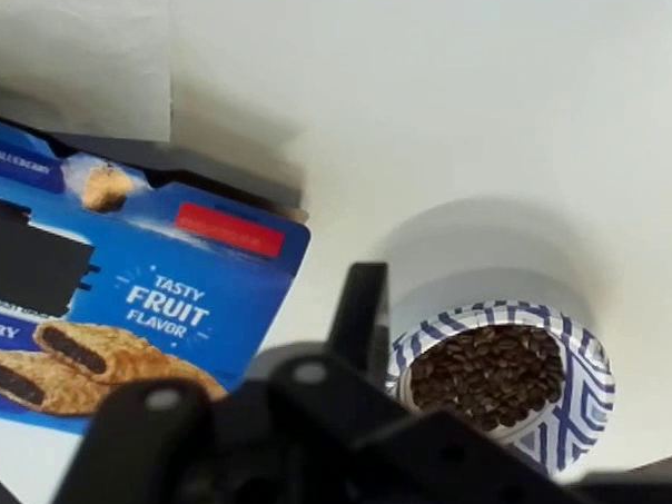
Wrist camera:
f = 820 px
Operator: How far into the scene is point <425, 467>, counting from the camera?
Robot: 8.9 centimetres
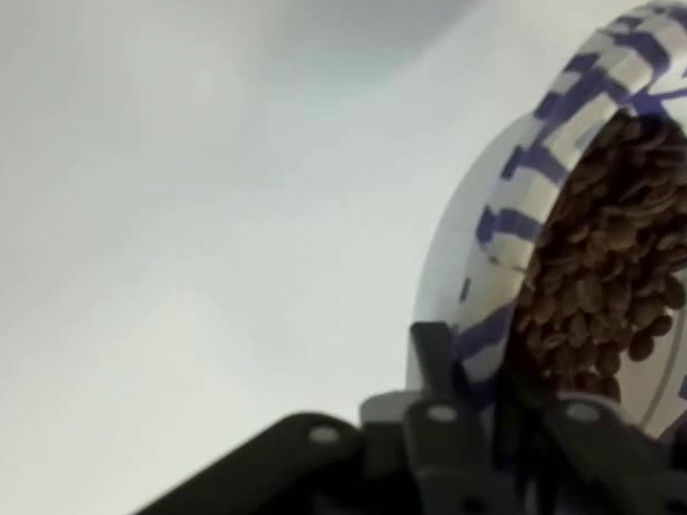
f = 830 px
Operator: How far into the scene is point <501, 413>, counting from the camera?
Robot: 14.8 centimetres
